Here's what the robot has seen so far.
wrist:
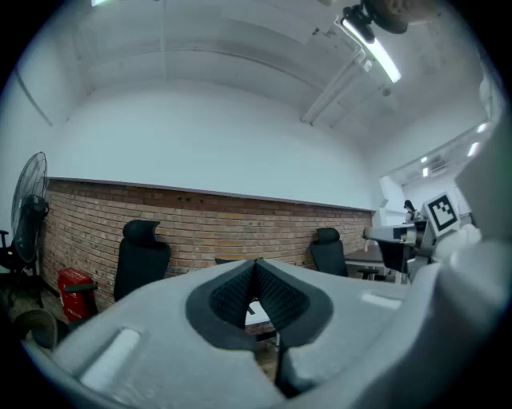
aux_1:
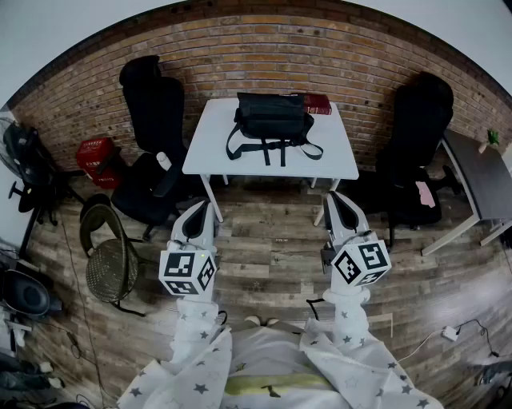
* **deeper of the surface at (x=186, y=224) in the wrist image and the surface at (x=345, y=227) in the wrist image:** The surface at (x=345, y=227) in the wrist image
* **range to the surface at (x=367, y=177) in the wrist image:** 1.99 metres
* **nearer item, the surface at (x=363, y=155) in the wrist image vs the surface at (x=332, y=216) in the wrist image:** The surface at (x=332, y=216) in the wrist image
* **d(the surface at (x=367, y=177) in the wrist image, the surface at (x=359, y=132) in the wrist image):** 1.01 metres
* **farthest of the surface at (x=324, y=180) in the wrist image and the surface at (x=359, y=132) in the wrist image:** The surface at (x=359, y=132) in the wrist image
